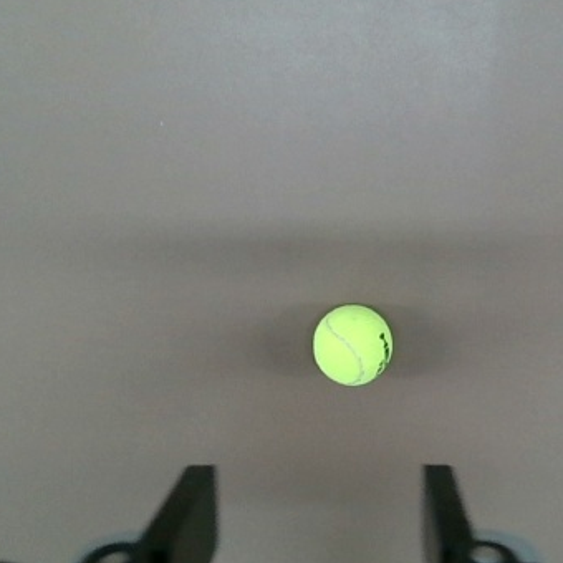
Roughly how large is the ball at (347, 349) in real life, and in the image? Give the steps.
Actual size ≈ 6.6 cm
Opposite edges: (324, 373), (381, 316)
Size in pixels = √((381 − 324)² + (373 − 316)²) = 81 px
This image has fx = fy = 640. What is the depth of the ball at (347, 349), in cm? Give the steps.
Depth = focal length × actual size / size in pixels = 640 × 6.6 / 81 = 52.1 cm
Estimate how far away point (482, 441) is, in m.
0.585
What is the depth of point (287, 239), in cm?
54.0
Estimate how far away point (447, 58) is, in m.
0.506
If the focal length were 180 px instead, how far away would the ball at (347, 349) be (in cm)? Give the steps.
Depth = focal length × actual size / size in pixels = 180 × 6.6 / 81 = 14.7 cm
